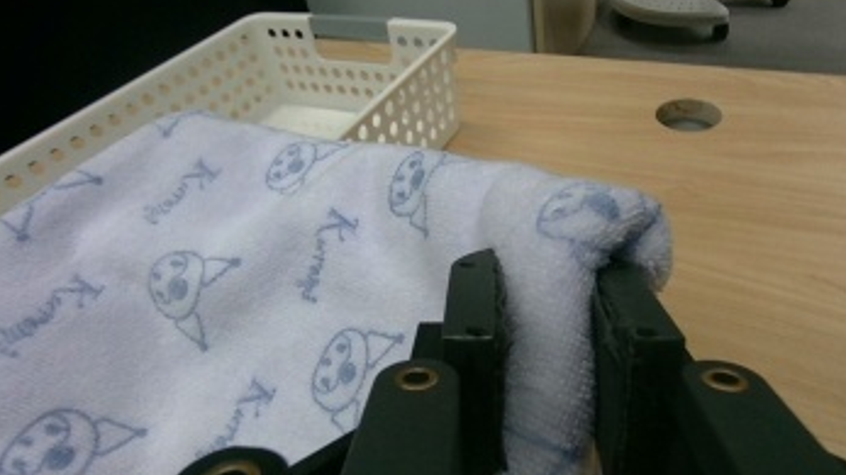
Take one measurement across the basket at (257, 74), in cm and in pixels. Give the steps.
True span: about 27.4 cm
Opposite edges: (37, 134), (452, 62)
Span in pixels = sqrt((452 - 37)^2 + (134 - 62)^2) = 421 px
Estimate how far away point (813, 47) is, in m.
1.628
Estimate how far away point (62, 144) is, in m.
0.345
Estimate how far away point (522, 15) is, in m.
1.426
